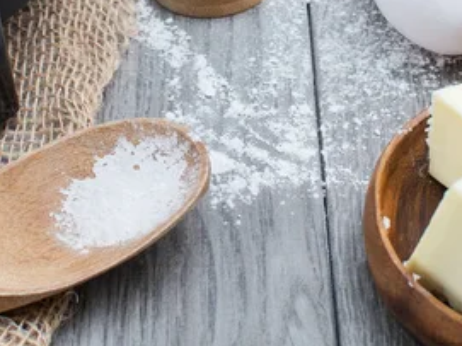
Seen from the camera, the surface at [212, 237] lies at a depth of 611 mm.
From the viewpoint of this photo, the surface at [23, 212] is 598 mm away.
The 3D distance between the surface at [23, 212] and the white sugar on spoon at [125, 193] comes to 33 mm.
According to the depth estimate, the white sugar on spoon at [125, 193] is 604 mm from the camera.
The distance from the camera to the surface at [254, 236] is 611 mm.
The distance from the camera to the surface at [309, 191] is 625 mm.
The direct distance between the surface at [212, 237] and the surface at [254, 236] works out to 14 mm.
